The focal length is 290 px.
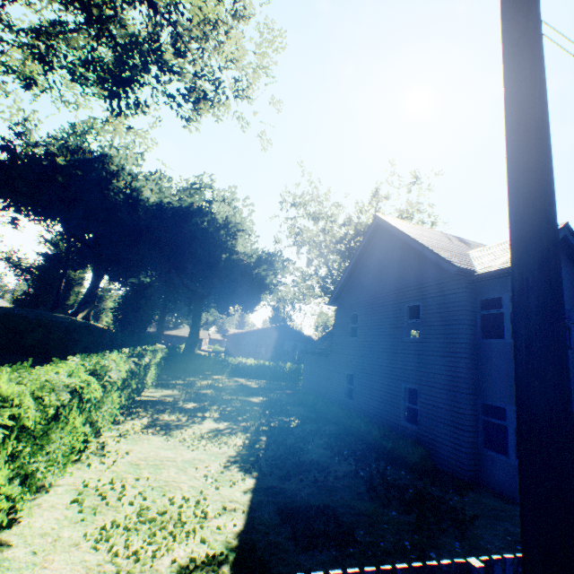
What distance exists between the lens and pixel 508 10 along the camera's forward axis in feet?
6.13

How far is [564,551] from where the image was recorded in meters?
1.16

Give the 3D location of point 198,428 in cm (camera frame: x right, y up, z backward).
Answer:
(-341, -544, -1106)

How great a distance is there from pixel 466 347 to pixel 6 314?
33879 mm

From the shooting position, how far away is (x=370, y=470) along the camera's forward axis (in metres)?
9.08

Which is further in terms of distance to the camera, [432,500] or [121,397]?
[121,397]

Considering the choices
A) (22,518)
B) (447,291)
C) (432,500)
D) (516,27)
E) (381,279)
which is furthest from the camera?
(381,279)

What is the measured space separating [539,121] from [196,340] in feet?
150

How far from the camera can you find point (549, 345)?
1340 millimetres

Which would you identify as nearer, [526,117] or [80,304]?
[526,117]

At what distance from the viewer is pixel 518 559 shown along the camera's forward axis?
3.48 m

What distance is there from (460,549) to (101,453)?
345 inches

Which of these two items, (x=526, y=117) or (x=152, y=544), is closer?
(x=526, y=117)

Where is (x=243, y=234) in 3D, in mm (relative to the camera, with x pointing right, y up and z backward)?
(-6062, 7312, -40000)

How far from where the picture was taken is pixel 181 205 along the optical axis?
38.2 metres

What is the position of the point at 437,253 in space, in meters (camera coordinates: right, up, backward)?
(5.82, 1.30, -11.12)

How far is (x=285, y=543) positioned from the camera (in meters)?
5.16

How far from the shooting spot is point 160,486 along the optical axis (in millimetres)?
6516

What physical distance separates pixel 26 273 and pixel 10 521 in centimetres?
7925

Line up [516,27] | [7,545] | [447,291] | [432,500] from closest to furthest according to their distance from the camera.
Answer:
[516,27] → [7,545] → [432,500] → [447,291]

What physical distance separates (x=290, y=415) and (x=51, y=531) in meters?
11.6

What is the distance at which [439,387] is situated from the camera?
1062cm

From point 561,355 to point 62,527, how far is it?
7.18m
